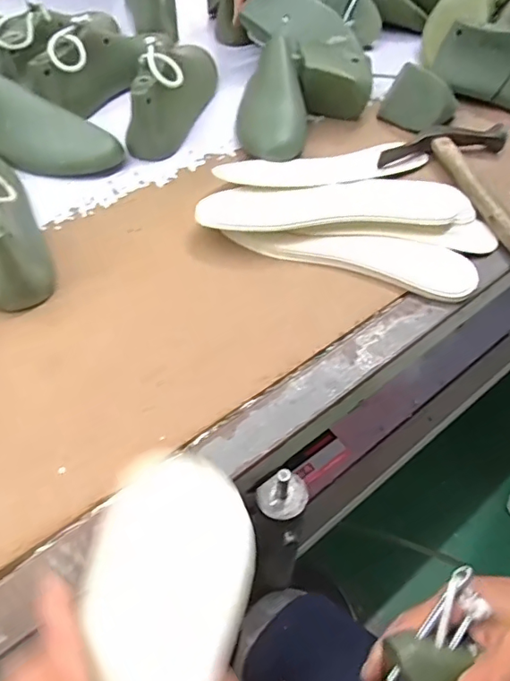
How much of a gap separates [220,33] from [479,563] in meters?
1.07

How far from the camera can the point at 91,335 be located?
42.6 cm

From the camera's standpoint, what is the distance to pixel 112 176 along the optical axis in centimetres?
57.3

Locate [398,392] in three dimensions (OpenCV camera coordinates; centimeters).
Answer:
(23.6, 8.4, 85.0)

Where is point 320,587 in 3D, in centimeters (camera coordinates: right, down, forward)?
(12.8, 48.0, 100.8)

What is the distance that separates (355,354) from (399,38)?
58.7 cm

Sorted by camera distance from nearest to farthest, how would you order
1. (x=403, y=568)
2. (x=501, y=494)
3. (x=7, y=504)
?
(x=7, y=504) → (x=403, y=568) → (x=501, y=494)

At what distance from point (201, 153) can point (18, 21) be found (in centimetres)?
27.8

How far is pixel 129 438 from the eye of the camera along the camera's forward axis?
1.242 ft

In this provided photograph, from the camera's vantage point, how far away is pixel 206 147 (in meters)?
0.61

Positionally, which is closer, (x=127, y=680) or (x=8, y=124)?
(x=127, y=680)

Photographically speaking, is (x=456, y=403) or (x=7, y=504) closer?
(x=7, y=504)

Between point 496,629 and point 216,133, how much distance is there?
1.829ft

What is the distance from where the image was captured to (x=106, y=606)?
0.22 m

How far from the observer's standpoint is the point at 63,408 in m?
0.39

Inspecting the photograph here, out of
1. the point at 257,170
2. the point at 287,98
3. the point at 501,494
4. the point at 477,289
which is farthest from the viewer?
the point at 501,494

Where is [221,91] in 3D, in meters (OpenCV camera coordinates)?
(-0.045, -0.331, 0.689)

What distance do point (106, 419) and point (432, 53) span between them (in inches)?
25.43

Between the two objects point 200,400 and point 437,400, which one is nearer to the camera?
point 200,400

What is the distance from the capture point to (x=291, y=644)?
47.6cm

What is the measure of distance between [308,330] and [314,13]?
17.98 inches

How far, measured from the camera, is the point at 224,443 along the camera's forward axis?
1.242ft

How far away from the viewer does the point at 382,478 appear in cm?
79.9
